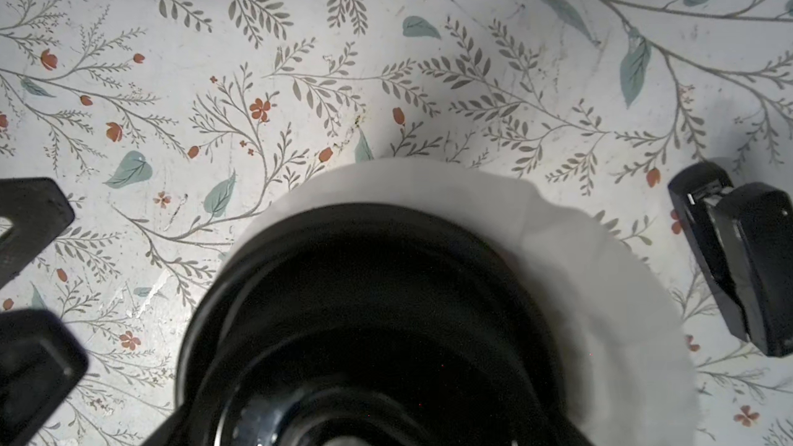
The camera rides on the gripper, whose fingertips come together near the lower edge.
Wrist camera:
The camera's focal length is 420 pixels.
Distance from the claw tips to the black stapler is estimated at 22 centimeters.
